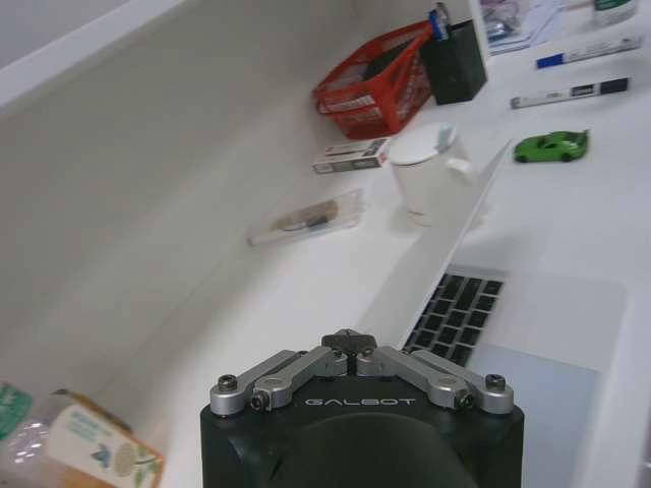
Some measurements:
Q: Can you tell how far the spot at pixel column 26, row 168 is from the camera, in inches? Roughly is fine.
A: 18
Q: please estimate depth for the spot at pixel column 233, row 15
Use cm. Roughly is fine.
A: 62
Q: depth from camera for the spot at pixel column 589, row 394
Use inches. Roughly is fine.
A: 10
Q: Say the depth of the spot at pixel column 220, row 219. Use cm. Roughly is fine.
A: 64
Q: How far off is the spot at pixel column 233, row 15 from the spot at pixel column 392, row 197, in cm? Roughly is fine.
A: 41
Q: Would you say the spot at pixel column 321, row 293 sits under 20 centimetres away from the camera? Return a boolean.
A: False
